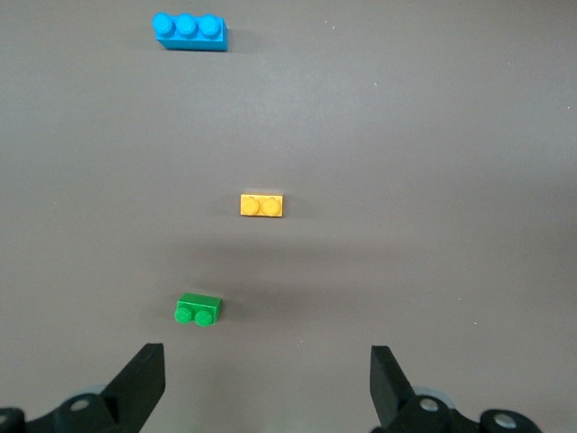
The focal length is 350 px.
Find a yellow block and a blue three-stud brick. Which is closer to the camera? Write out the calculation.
Yellow block: pixel (255, 205), depth ≈ 52.3 cm
Blue three-stud brick: pixel (178, 32), depth ≈ 46.4 cm
Comparison: 46.4 < 52.3
Closer to the camera: blue three-stud brick
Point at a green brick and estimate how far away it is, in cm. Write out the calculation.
Location: (201, 308)
Opposite edges: (177, 306), (218, 313)
Size in pixels = √((218 − 177)² + (313 − 306)²) = 42 px
True size ≈ 6.2 cm
Distance = focal length × true size / size in pixels = 350 × 6.2 / 42 = 51.7 cm
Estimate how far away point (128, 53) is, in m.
0.51
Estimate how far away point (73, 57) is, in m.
0.51
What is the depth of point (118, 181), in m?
0.55
